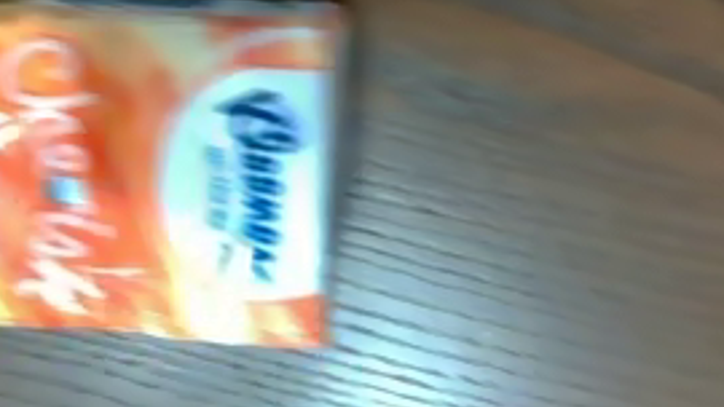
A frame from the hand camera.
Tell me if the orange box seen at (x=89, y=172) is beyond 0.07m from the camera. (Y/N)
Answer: Y
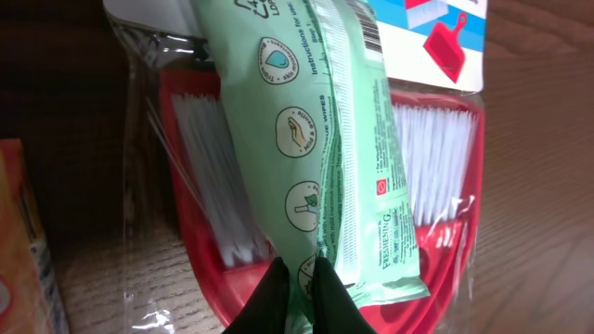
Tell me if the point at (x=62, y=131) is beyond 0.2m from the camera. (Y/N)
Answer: N
